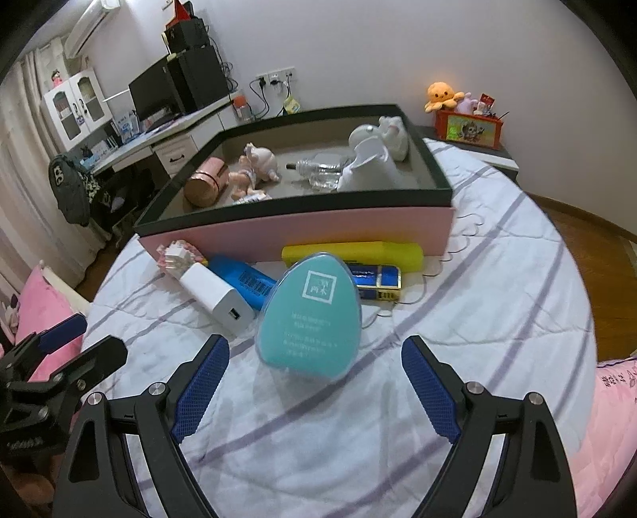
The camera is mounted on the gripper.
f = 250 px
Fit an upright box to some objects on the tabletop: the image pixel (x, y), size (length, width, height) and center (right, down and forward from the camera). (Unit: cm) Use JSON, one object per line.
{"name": "teal egg-shaped container", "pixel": [310, 325], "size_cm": [6.3, 4.8, 4.2], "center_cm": [-0.1, 3.5, 13.3]}
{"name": "white usb charger", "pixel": [225, 304], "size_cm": [4.9, 2.2, 3.3], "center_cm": [-7.1, 2.8, 16.2]}

